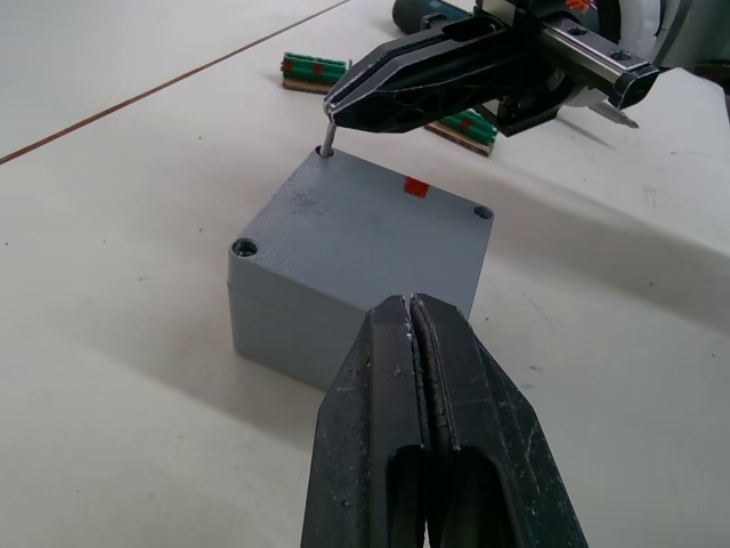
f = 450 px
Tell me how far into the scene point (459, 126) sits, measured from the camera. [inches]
12.3 inches
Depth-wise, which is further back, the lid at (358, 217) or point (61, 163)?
point (61, 163)
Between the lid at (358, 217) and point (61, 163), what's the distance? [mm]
168 millimetres
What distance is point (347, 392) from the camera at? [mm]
68 millimetres
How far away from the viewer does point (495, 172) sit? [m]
0.301 metres
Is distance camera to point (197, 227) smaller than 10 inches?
yes
